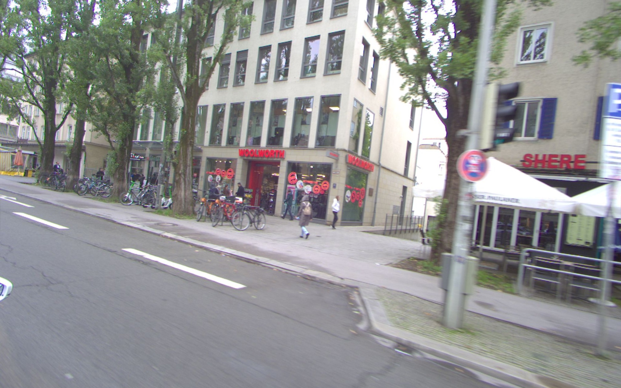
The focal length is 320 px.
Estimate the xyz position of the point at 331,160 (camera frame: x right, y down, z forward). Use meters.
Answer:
(1.12, -2.34, 18.29)

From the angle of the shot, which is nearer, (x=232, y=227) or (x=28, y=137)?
(x=232, y=227)

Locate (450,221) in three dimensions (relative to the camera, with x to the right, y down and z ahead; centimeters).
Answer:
(368, 48, 847)

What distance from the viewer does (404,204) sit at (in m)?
29.2

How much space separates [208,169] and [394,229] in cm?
1443

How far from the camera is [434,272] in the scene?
8.09m

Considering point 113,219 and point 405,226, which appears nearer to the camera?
point 113,219

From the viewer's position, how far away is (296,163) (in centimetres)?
2025

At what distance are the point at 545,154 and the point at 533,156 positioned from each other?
3.88 feet

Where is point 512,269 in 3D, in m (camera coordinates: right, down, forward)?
(6.33, 2.04, 10.07)

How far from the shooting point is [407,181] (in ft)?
94.8

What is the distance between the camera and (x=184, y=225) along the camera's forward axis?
37.8 feet

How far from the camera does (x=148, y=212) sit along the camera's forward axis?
48.6 feet

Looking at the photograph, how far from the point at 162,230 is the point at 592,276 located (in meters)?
11.0

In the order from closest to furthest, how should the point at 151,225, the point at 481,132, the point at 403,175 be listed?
the point at 481,132
the point at 151,225
the point at 403,175

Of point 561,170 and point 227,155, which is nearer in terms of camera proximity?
point 561,170

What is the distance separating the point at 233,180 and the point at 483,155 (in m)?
19.8

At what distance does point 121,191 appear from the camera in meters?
18.0

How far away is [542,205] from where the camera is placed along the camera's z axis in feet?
26.6

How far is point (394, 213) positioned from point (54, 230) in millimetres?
23042

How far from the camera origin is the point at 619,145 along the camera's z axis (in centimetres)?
408

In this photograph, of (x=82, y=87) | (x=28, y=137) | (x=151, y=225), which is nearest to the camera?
(x=151, y=225)

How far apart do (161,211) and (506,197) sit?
44.2 ft
